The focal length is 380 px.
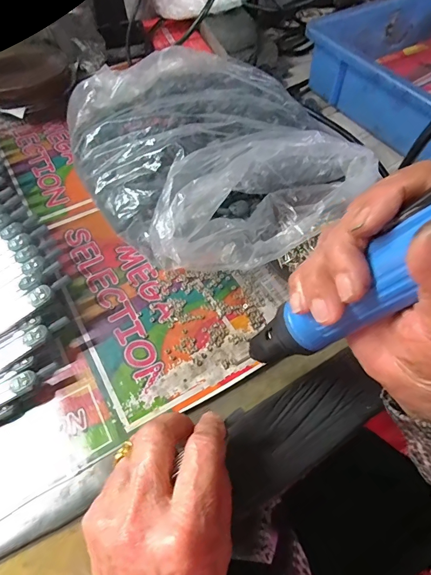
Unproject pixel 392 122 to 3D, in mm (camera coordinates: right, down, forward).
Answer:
(199, -186, 424)

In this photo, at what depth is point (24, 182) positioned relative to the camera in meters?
0.400

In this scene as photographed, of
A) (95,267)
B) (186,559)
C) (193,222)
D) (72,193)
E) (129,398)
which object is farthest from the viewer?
(72,193)

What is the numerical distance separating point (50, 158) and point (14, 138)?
0.062 meters

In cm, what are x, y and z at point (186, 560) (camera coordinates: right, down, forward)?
(-1.2, 11.4, 15.8)

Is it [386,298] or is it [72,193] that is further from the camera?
[72,193]

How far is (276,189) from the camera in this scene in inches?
14.55

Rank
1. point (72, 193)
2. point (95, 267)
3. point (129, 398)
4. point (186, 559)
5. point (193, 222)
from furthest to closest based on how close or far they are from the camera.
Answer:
point (72, 193) → point (95, 267) → point (193, 222) → point (129, 398) → point (186, 559)

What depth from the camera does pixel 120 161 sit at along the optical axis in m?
0.360

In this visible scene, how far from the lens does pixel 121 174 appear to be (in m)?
0.361

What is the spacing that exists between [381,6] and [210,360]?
0.495 m

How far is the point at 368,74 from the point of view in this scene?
1.344 ft

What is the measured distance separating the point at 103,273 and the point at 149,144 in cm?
13.1

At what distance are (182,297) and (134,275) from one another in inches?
1.95

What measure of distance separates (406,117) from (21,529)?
0.494 meters

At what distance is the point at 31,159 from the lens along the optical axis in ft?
1.380

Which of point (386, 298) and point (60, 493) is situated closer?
point (386, 298)

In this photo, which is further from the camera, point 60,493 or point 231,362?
point 231,362

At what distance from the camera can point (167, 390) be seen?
0.280m

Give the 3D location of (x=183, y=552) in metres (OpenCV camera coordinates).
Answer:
(-0.013, 0.111, 0.158)

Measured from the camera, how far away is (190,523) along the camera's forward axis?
0.163 metres

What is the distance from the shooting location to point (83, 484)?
0.244 meters
